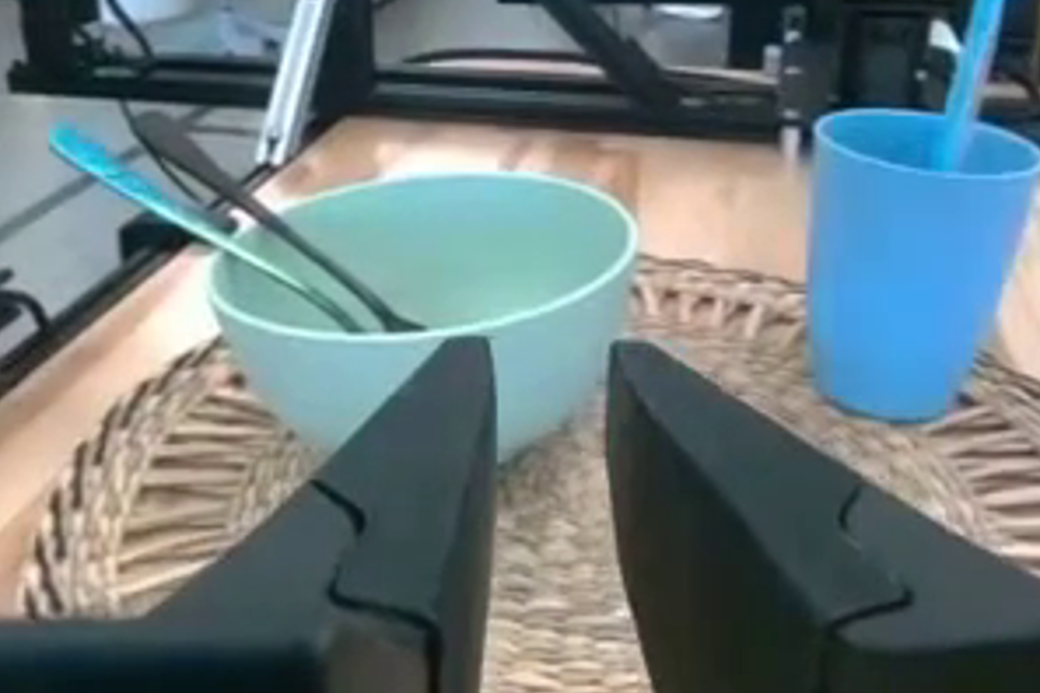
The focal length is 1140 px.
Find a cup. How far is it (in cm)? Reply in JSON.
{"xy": [919, 225], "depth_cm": 39.0}
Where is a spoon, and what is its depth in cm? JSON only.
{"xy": [166, 134], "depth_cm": 46.5}
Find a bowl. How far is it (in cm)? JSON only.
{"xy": [491, 253], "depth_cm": 45.7}
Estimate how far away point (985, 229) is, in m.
0.387
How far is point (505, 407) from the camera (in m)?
0.347
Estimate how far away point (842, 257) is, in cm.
41.4
